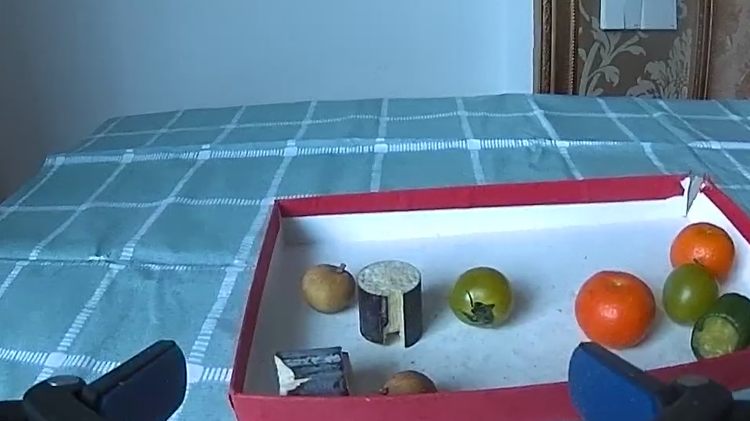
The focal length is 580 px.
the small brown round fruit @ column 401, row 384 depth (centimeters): 24.8
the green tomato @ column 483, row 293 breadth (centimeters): 3.4
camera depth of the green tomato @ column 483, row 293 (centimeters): 30.1
